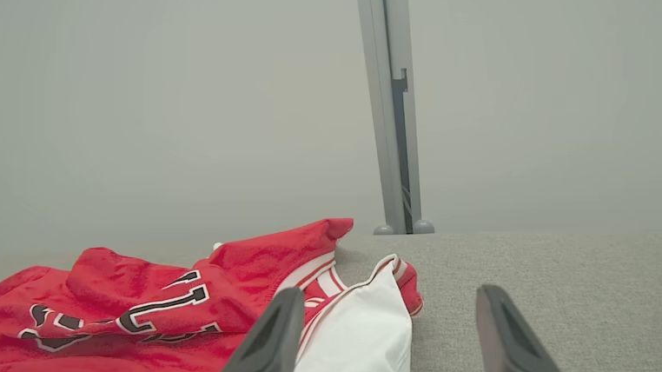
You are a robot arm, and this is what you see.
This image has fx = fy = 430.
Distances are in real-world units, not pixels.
Prompt: What is the distance between the spot at (215, 108) and the spot at (630, 207), measured point to point?
Response: 73.4 centimetres

Prompt: what is distance of the spot at (427, 156) to the camera
Response: 74.8 centimetres

Prompt: I need to know which of the spot at (31, 150) and the spot at (42, 284) is farther from the camera.
Response: the spot at (31, 150)

Prompt: What distance separates the spot at (440, 149) from the spot at (427, 156)?
Response: 2.4 centimetres

